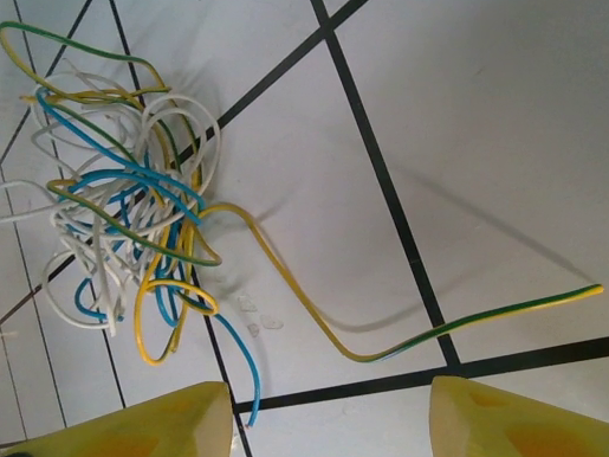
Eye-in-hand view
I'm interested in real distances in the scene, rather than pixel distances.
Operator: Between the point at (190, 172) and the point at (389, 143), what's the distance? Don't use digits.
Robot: Eight centimetres
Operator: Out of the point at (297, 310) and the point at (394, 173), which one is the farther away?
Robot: The point at (297, 310)
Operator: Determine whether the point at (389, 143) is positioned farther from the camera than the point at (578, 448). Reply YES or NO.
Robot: YES
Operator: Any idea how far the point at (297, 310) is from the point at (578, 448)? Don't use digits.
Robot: Ten centimetres
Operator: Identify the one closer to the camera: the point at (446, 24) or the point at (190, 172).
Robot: The point at (446, 24)
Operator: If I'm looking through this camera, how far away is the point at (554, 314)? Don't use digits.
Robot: Ten centimetres
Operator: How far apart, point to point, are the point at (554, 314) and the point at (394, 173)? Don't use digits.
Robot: Five centimetres
